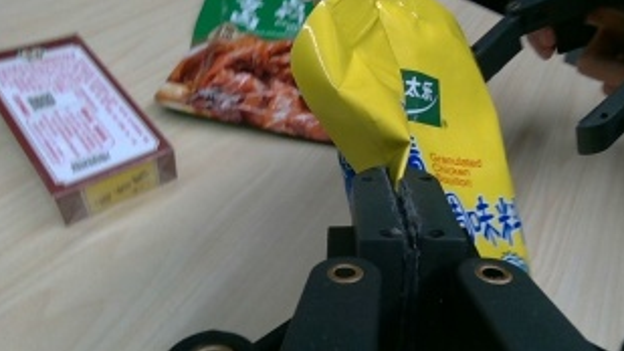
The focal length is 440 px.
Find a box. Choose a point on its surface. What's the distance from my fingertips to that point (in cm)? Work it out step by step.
Where the fingertips would meet: pixel (390, 204), depth ≈ 11.4 cm
Box: pixel (99, 150), depth ≈ 21.9 cm
Ahead = object depth − fingertip depth = 21.9 − 11.4 = 10.5 cm
Right of the fingertips ≈ -13.7 cm
Down from the fingertips ≈ -2.0 cm
Distance = √(ahead² + right² + down²) = √(10.5² + (-13.7)² + (-2.0)²) = 17.4 cm
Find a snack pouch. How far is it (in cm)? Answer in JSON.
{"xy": [229, 83], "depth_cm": 29.2}
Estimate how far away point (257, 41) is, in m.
0.330
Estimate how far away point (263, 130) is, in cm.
28.4
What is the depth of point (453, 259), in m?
0.080
